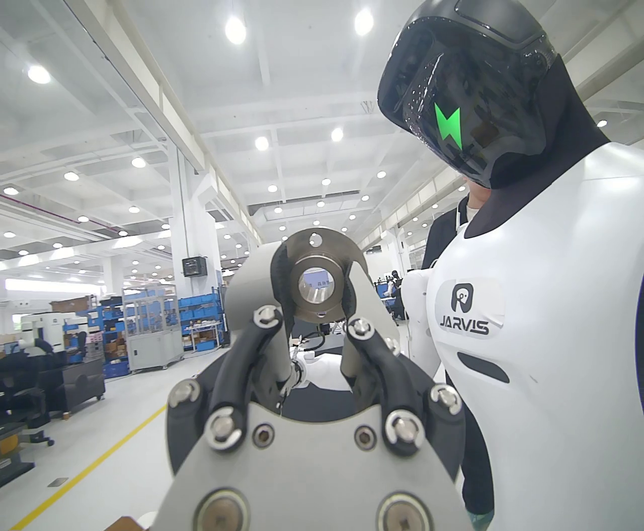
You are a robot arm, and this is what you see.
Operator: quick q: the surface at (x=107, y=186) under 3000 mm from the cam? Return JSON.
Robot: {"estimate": false}
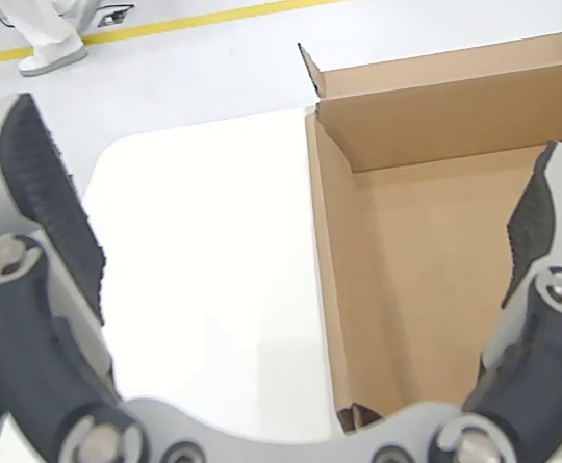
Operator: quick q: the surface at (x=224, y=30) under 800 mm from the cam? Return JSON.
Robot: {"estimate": false}
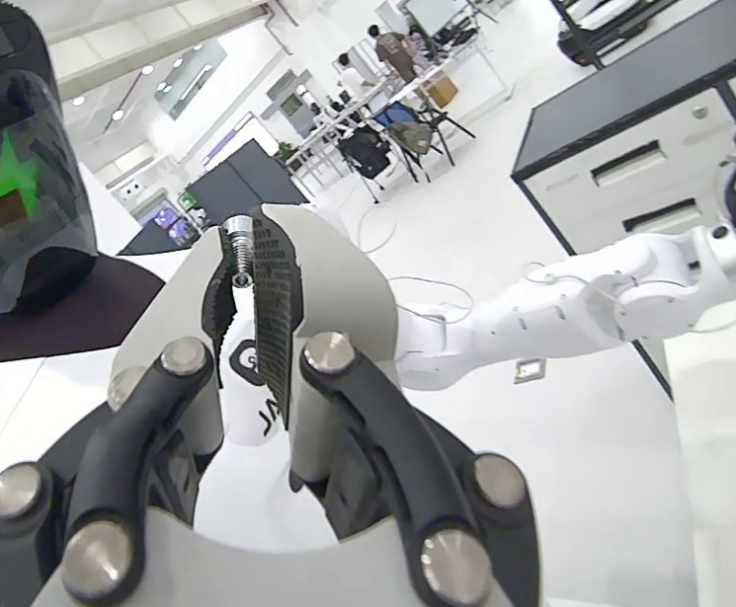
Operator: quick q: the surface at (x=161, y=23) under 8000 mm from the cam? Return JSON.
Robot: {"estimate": true}
